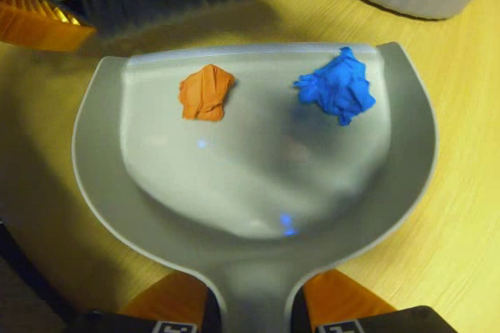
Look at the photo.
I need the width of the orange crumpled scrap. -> 3.1 centimetres
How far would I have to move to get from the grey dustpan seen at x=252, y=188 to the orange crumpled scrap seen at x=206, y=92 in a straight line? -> 7.3 centimetres
